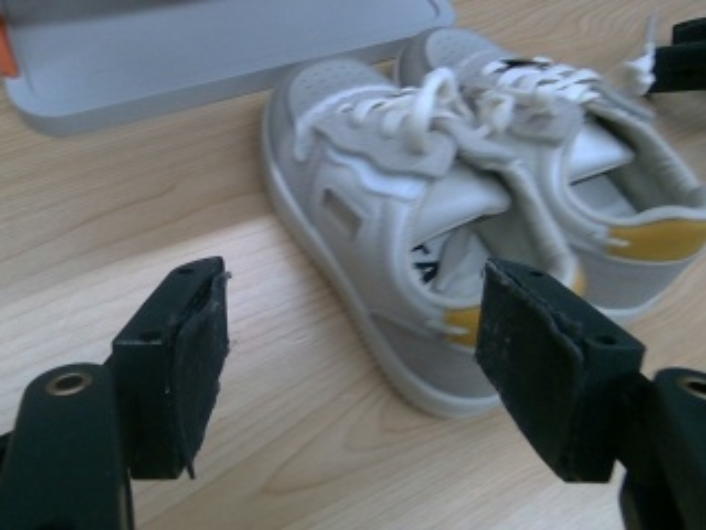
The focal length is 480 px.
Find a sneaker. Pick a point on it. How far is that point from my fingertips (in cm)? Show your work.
Where the fingertips would meet: at (349, 297), depth ≈ 11.4 cm
Sneaker: at (404, 197), depth ≈ 14.8 cm
Forward = object depth − fingertip depth = 14.8 − 11.4 = 3.4 cm
Right of the fingertips ≈ 2.0 cm
Down from the fingertips ≈ -2.8 cm
Distance = √(forward² + right² + down²) = √(3.4² + 2.0² + (-2.8)²) = 4.8 cm
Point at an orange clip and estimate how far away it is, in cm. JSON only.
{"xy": [1, 38], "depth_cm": 20.7}
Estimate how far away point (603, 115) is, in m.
0.182
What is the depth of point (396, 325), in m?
0.154
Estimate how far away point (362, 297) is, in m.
0.169
